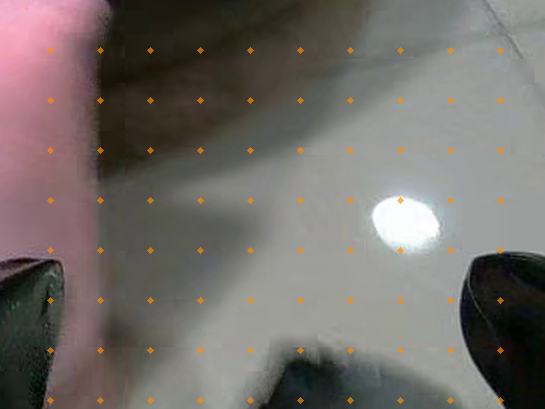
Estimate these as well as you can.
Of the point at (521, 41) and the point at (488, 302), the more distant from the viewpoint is the point at (521, 41).
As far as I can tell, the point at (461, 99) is 65.3 centimetres from the camera.
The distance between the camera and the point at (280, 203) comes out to 58.7 centimetres.
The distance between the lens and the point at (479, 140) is 63.1 centimetres.
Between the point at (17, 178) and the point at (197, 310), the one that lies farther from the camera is the point at (197, 310).
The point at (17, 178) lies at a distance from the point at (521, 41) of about 60.5 centimetres.
